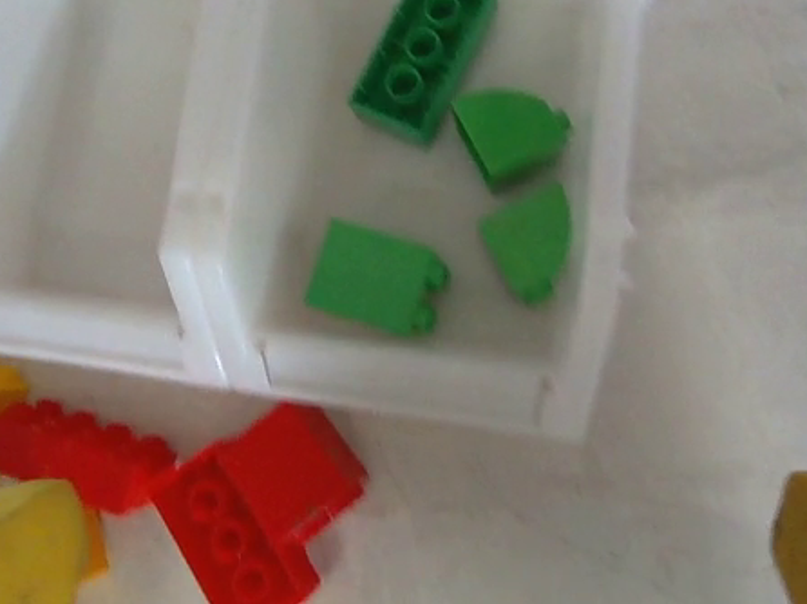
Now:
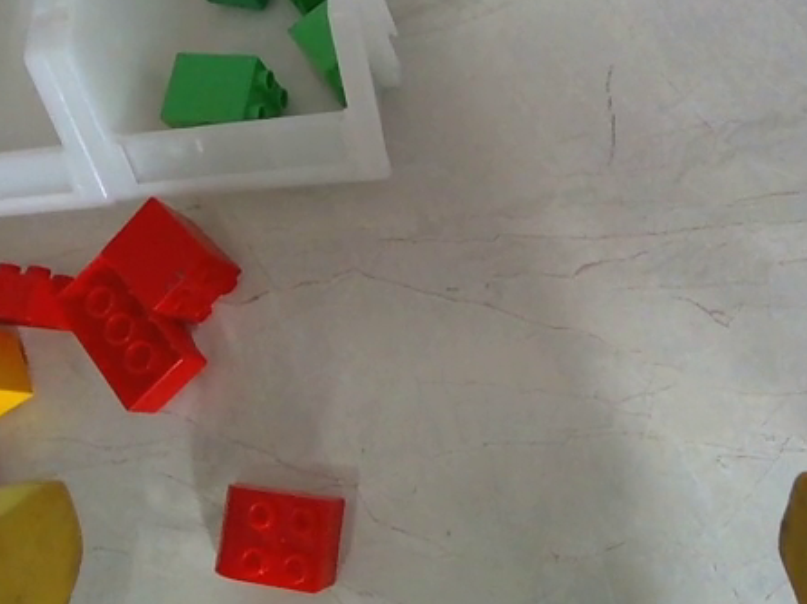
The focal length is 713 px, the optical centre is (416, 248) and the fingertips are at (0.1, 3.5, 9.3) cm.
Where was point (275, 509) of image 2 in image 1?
out of view
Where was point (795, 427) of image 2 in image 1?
out of view
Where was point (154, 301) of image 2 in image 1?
[278, 532]
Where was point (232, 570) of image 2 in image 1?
out of view
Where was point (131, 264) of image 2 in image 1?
[253, 483]
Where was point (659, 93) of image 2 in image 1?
out of view
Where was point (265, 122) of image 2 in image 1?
[442, 359]
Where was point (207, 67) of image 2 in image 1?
[368, 252]
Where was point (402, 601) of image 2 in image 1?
out of view
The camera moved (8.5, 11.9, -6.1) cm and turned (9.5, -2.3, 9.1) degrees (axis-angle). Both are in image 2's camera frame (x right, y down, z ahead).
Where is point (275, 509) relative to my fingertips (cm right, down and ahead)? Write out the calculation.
Match in image 1: out of view, so can't triangulate
Depth by eye ≈ 25.7 cm
Right of the camera = (x − centre x) × depth ÷ focal length = (275 − 416) × 25.7 ÷ 713 = -5.1 cm
Down from the camera = (y − centre y) × depth ÷ focal length = (509 − 248) × 25.7 ÷ 713 = 9.4 cm
From the fingertips = (right, down, depth) − fingertips = (-5.1, 9.4, 25.7) − (0.1, 3.5, 9.3) = (-5.2, 5.9, 16.4) cm
Is that point where the fingertips would close? no
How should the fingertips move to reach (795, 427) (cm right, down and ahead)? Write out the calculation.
Match in image 1: out of view, so can't triangulate
Depth by eye ≈ 24.6 cm
Right of the camera = (x − centre x) × depth ÷ focal length = (795 − 416) × 24.6 ÷ 713 = 13.1 cm
Down from the camera = (y − centre y) × depth ÷ focal length = (427 − 248) × 24.6 ÷ 713 = 6.2 cm
From the fingertips = (right, down, depth) − fingertips = (13.1, 6.2, 24.6) − (0.1, 3.5, 9.3) = (13.0, 2.7, 15.3) cm
Is that point where the fingertips would close? no
